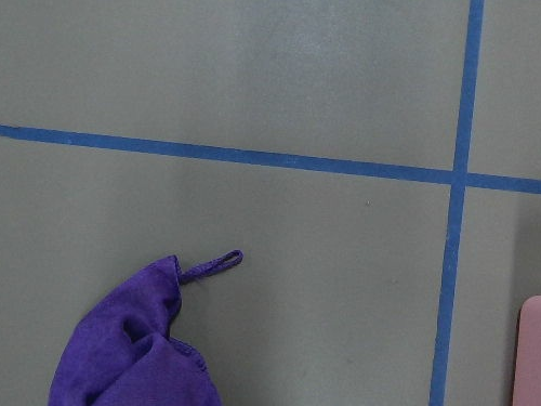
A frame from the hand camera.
depth of the spot at pixel (369, 199): 36.5 cm
the spot at pixel (533, 365) camera range: 32.2 cm
the spot at pixel (488, 48) camera range: 37.4 cm
the spot at pixel (166, 244) depth: 36.7 cm
distance from camera to the spot at pixel (237, 28): 38.1 cm
the spot at pixel (229, 248) depth from viewpoint: 36.6 cm
depth of the spot at pixel (495, 404): 34.9 cm
